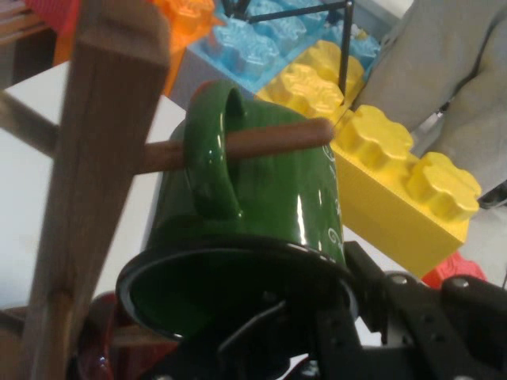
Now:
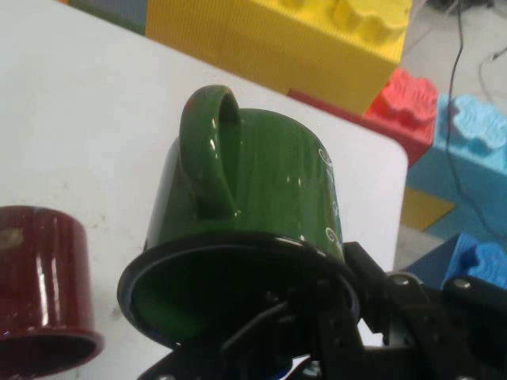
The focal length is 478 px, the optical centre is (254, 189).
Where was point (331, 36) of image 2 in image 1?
[403, 202]
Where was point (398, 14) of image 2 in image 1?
[469, 198]
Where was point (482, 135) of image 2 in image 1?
out of view
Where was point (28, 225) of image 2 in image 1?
hidden
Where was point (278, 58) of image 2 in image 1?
[344, 209]
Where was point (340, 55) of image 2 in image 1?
[407, 220]
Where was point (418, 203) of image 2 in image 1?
out of view
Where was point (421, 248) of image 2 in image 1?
out of view
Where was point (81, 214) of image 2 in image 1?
hidden
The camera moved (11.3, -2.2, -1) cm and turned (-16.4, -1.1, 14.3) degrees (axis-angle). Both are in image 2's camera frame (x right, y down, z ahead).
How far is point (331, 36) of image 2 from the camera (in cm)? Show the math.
Same point in image 1: (403, 202)
Lens distortion: small
Without the rotation = (403, 202) rotated by (16.4, 1.1, -14.3) degrees = (401, 22)
Shift in x = 401 − 331 = 70 px
Pixels from centre = 401 − 254 = 147 px
Depth = (focal length × move right − pixels from centre × move ahead) ÷ shift = (478 × 11.3 − 147 × (-1)) ÷ 70 = (5401.4 − (-147)) ÷ 70 = 5548.4 ÷ 70 = 79.3 cm
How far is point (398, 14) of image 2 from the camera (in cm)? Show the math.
Same point in image 1: (469, 198)
Lens distortion: small
Without the rotation = (469, 198) rotated by (16.4, 1.1, -14.3) degrees = (470, 0)
Shift in x = 470 − 398 = 72 px
Pixels from centre = 470 − 254 = 216 px
Depth = (focal length × move right − pixels from centre × move ahead) ÷ shift = (478 × 11.3 − 216 × (-1)) ÷ 72 = (5401.4 − (-216)) ÷ 72 = 5617.4 ÷ 72 = 78.0 cm
